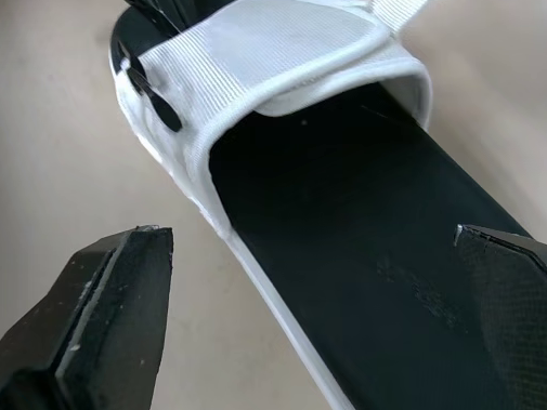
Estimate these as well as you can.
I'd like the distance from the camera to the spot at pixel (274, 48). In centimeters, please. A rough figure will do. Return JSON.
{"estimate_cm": 16}
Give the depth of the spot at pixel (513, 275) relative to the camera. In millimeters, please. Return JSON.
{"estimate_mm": 78}
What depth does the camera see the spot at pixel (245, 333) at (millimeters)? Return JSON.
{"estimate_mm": 165}
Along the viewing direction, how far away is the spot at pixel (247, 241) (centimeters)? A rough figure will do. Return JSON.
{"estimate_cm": 16}
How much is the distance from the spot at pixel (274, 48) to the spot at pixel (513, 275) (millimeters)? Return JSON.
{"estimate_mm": 115}
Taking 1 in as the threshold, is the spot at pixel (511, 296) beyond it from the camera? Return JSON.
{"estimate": true}
